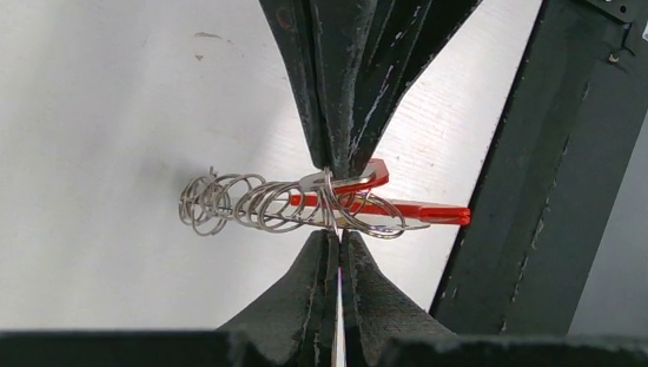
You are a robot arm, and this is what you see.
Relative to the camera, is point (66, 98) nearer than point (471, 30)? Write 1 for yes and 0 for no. 1
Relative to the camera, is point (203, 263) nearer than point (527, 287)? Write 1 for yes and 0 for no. 1
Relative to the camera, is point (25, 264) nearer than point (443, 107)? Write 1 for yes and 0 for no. 1
